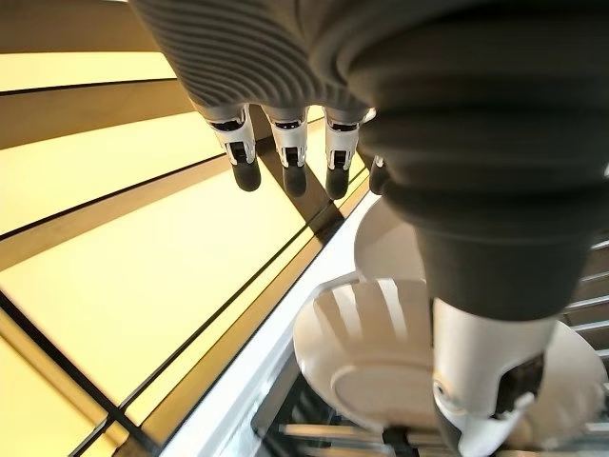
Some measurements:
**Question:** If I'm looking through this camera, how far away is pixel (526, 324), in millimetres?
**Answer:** Roughly 63 millimetres.

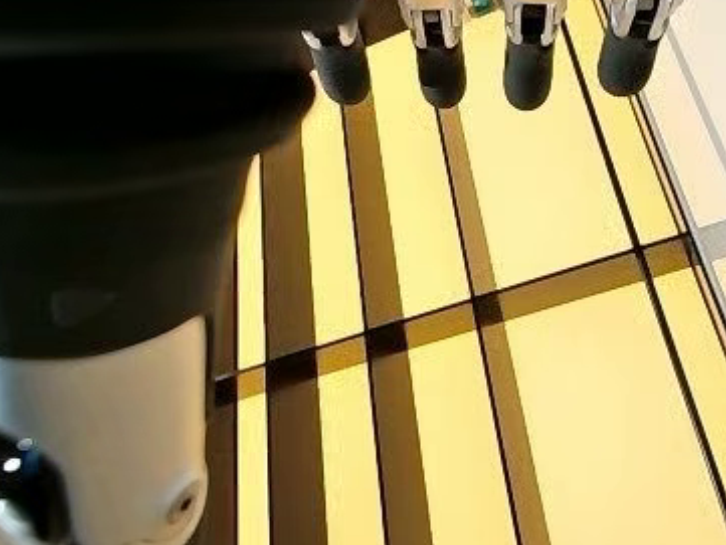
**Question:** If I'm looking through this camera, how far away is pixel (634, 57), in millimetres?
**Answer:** Roughly 142 millimetres.

